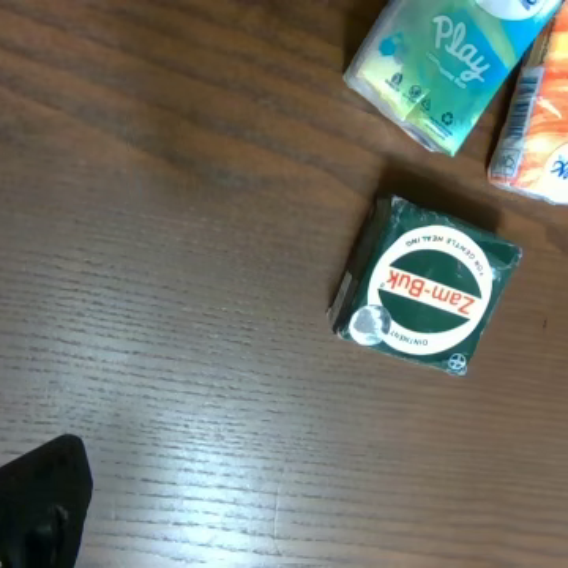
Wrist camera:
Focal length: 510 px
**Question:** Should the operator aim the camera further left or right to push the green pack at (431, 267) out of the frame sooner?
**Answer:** left

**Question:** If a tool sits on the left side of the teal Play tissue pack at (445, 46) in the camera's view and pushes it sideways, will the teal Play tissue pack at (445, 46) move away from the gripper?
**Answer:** yes

